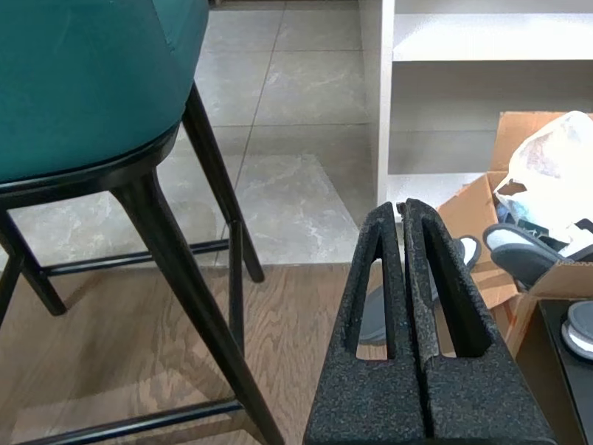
**Would you say the spot at (125, 133) sits under 88 cm away from the camera?**
Yep.

**What's the straight distance from the teal stool @ (32, 67) over to the spot at (425, 171)? In centimeters, please. Round it. Tell me briefly.**
About 86 cm.

**Is the teal stool @ (32, 67) less than 10 cm out from the lens?**
Nope.

